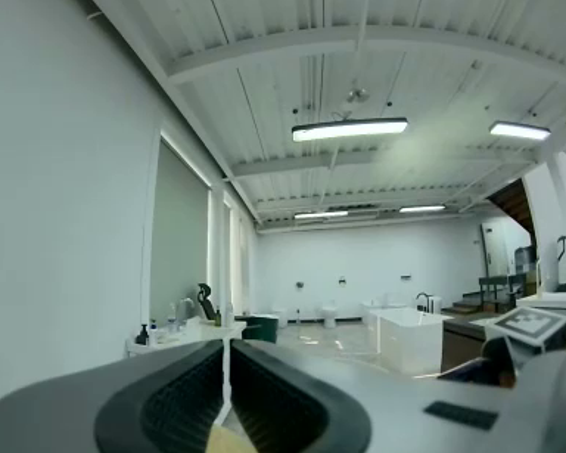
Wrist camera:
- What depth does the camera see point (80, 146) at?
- 2.5 ft
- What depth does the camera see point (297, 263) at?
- 16.9 ft
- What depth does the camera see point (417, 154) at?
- 11.2 ft
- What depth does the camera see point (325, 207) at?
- 15.9 ft
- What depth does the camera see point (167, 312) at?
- 5.5 ft
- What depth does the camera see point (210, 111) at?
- 6.9 ft
